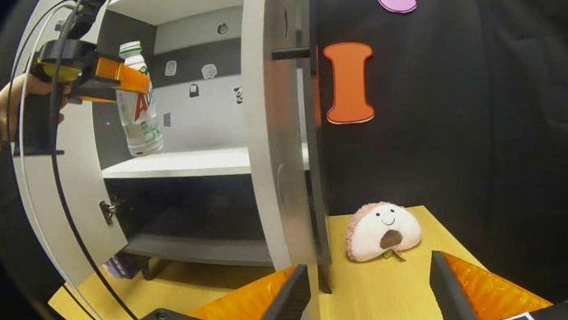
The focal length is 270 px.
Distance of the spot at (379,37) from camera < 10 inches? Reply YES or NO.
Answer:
NO.
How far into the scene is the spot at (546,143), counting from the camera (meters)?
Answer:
0.559 meters.
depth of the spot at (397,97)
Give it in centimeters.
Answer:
85.7 centimeters.
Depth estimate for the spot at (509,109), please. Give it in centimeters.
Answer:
69.4 centimeters.
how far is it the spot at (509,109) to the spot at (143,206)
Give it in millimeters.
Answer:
1303 millimeters.
